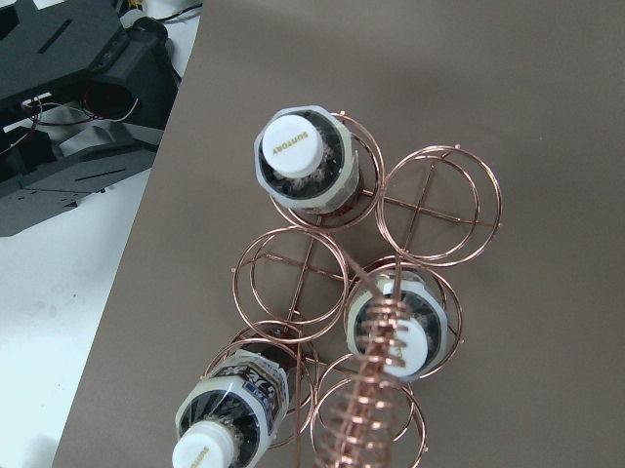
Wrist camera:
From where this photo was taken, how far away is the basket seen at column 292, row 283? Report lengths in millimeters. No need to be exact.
Approx. 453 mm.

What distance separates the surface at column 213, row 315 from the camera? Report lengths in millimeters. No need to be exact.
Approx. 461 mm.

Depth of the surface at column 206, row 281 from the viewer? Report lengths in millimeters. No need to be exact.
Approx. 459 mm.

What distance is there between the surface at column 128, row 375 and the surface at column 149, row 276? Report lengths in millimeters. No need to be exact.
Approx. 107 mm.

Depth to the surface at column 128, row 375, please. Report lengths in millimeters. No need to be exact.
Approx. 471 mm.

